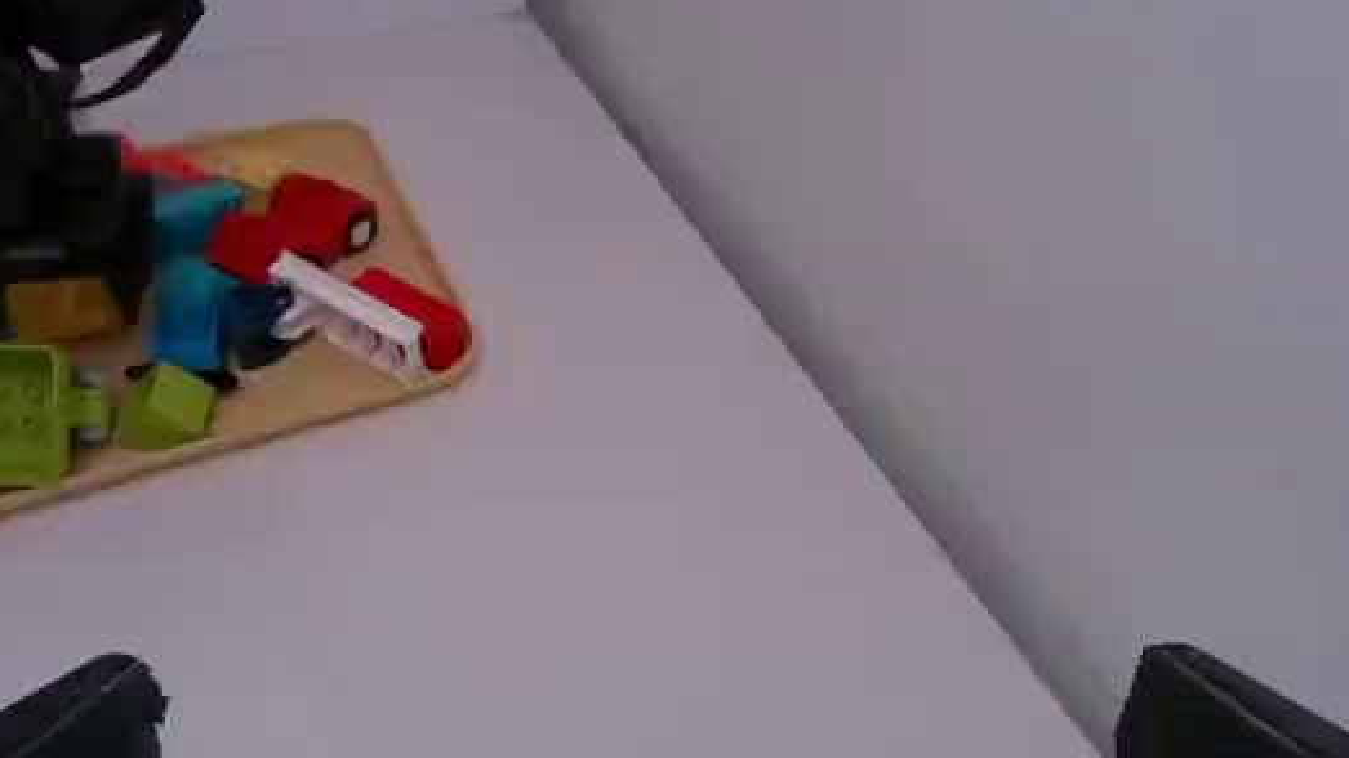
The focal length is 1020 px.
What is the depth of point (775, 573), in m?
0.48
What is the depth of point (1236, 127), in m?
0.34
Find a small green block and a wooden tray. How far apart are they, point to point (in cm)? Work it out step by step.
Small green block: at (168, 403), depth ≈ 48.7 cm
Wooden tray: at (318, 388), depth ≈ 53.7 cm
Offset in the image plane ≈ 5.7 cm
Depth offset = 53.7 - 48.7 = 5.0 cm
Total distance = √(offset in the image plane² + depth offset²) = √(5.7² + 5.0²) = 7.6 cm
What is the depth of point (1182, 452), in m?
0.39
